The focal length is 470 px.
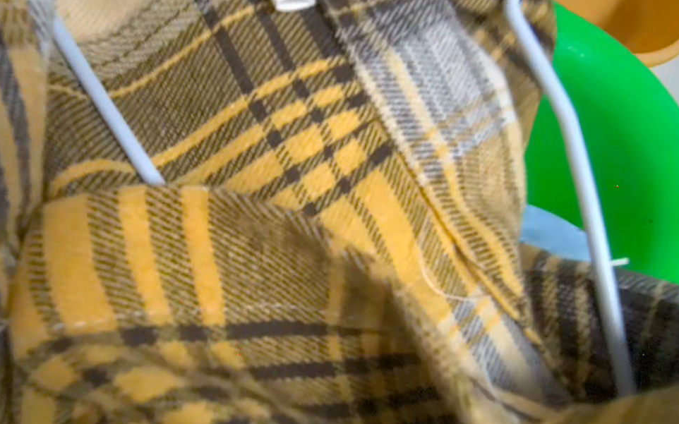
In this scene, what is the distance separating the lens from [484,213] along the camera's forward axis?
0.127 m

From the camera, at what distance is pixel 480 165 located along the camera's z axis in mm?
129

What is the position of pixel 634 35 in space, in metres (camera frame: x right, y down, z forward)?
(0.174, -0.100, 0.341)

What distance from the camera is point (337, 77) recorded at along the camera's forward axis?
0.115m

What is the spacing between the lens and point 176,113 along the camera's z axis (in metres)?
0.098

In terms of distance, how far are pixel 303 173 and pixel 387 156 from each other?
22 millimetres

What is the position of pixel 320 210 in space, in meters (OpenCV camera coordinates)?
(-0.005, 0.000, 0.104)

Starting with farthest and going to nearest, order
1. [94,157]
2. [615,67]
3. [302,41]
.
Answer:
[615,67] → [302,41] → [94,157]

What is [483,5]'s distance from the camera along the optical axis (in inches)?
5.66

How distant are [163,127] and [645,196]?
0.204 metres

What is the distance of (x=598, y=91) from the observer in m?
0.236

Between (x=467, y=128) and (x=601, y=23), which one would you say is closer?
(x=467, y=128)

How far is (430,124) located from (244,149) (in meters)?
0.047

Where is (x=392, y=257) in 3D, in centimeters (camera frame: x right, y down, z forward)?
(1.1, 1.0, 11.0)

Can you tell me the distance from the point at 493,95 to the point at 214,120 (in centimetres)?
7.5

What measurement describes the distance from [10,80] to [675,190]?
24.0 cm

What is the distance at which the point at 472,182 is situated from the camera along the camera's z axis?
12.6 cm

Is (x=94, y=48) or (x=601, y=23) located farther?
(x=601, y=23)

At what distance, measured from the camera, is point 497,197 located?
13.0 cm

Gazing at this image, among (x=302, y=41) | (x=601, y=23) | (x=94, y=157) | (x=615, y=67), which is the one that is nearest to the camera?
(x=94, y=157)

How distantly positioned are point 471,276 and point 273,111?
59 millimetres

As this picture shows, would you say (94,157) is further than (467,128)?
No

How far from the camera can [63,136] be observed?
8.6cm
